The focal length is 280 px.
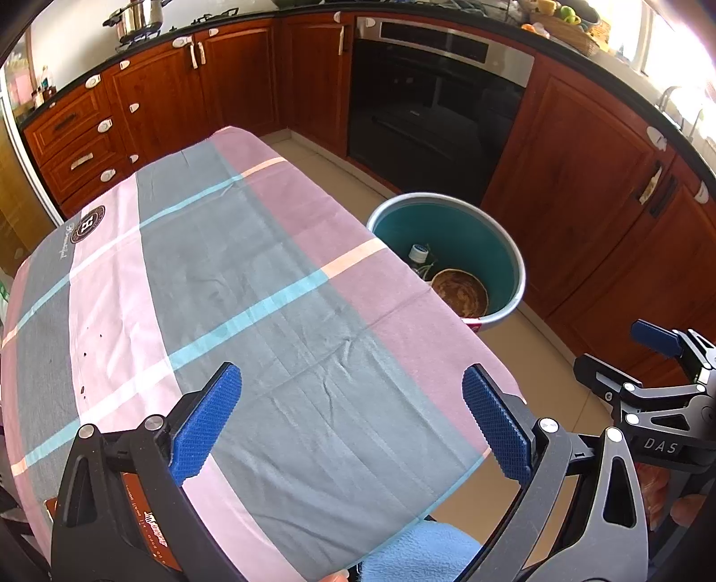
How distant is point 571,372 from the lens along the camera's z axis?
2.224 feet

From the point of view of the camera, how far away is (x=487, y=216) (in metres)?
0.387

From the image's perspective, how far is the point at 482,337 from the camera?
2.476ft

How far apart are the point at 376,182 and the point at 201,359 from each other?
0.995 m

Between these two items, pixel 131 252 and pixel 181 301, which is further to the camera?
pixel 131 252

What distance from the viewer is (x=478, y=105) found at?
0.515 m

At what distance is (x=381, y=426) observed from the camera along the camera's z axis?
17.4 centimetres

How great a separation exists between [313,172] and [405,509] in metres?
1.252

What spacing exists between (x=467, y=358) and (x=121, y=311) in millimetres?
330

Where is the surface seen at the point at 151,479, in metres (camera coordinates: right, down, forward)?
(-0.049, 0.046, 0.042)

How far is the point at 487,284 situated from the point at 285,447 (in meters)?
0.393

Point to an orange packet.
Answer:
[143, 515]

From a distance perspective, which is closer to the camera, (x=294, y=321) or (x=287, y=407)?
(x=287, y=407)

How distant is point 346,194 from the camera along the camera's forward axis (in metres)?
1.087

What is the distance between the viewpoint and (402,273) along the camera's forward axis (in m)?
0.249

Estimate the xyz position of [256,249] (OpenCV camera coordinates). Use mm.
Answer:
(-92, -41, 259)

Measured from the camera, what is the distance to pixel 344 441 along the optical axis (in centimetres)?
16.8

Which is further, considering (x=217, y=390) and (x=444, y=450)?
(x=444, y=450)
